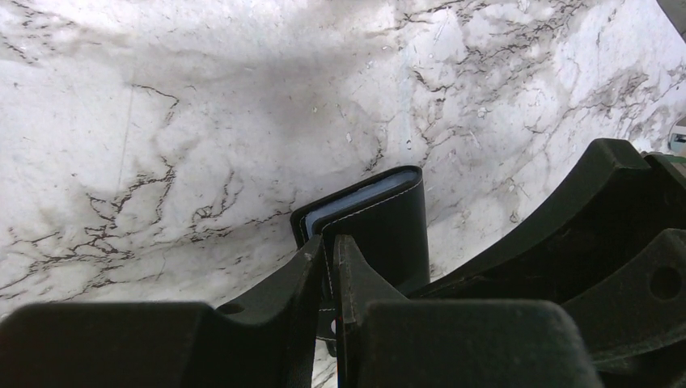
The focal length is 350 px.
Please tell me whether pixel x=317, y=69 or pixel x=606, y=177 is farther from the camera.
pixel x=317, y=69
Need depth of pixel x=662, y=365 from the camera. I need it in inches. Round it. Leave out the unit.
3
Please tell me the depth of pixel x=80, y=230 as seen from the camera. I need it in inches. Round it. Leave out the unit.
5
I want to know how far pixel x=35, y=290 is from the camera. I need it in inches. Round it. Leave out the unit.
5
